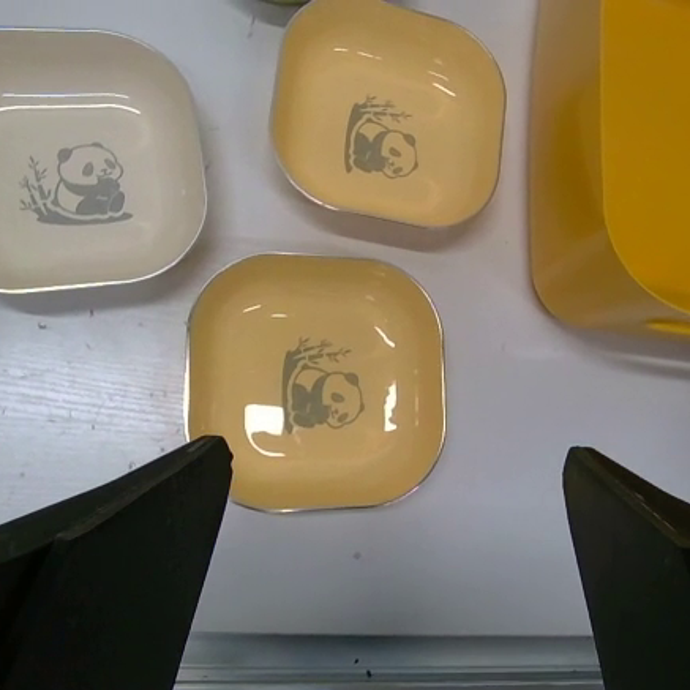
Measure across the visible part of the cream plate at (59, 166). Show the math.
True span ≈ 14.0 cm
Edges: (59, 30), (59, 288)
Apparent span = 288 − 30 = 258 px
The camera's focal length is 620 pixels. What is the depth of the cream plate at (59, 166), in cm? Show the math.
Depth = focal length × true span ÷ apparent span = 620 × 14.0 ÷ 258 = 33.6 cm
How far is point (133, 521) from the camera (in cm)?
10.2
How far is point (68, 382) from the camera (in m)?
0.340
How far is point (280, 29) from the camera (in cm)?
39.8
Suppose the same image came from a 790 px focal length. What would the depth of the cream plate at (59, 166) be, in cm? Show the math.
Depth = focal length × true span ÷ apparent span = 790 × 14.0 ÷ 258 = 42.9 cm
